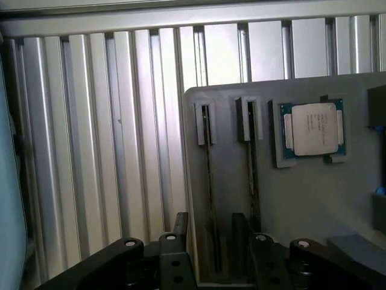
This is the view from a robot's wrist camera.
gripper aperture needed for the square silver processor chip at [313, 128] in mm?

38

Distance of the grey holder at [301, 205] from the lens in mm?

212

